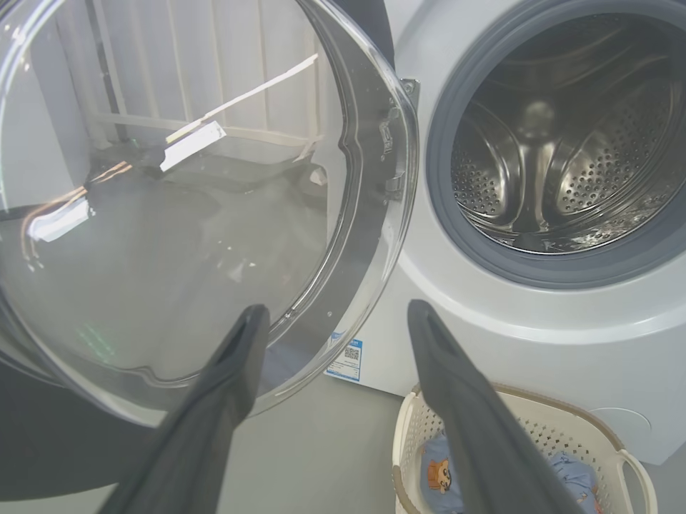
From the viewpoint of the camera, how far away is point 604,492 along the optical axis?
0.433m

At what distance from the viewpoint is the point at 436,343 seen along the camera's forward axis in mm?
92

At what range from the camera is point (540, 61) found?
51.9 centimetres

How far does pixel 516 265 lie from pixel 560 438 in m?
0.267

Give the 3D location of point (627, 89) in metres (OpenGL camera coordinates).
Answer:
(0.436, 0.257, -0.516)

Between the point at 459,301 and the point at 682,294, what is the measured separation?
0.845 ft

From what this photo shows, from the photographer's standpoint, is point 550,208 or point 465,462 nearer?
point 465,462

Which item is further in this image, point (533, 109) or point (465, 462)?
point (533, 109)

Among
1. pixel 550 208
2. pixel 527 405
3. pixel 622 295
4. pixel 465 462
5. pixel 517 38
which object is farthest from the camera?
pixel 550 208

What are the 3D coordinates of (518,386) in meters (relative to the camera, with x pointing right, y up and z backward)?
(0.261, -0.193, -0.525)

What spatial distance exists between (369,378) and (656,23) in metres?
0.585

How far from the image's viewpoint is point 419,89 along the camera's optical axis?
1.224 ft

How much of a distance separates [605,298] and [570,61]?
35.5 centimetres

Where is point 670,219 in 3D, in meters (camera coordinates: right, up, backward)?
(0.367, 0.042, -0.381)

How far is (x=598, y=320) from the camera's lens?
0.454 m

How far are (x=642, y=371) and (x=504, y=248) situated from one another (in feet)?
0.797

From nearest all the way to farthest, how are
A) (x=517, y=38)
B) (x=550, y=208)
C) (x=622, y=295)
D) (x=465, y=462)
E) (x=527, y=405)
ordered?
(x=465, y=462) < (x=517, y=38) < (x=622, y=295) < (x=527, y=405) < (x=550, y=208)

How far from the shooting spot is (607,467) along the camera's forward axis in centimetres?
44.1

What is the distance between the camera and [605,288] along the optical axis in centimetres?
43.4

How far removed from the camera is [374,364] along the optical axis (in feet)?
1.965

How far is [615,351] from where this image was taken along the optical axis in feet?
1.481

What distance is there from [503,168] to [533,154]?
5.7cm

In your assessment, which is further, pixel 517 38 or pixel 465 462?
pixel 517 38
